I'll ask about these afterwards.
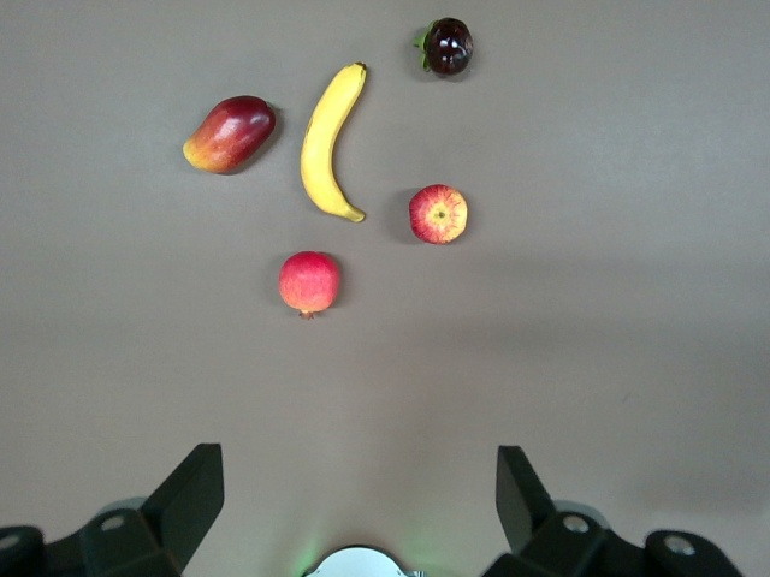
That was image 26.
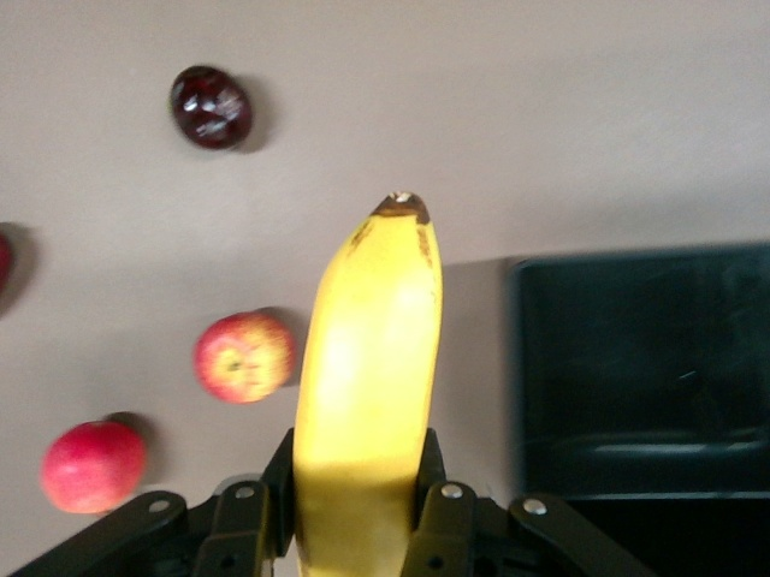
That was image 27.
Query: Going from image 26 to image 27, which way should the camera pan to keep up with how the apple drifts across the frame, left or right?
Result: left
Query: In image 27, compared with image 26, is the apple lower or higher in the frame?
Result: lower
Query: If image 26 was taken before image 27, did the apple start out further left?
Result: no
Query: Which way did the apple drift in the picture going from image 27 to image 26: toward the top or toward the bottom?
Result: toward the top
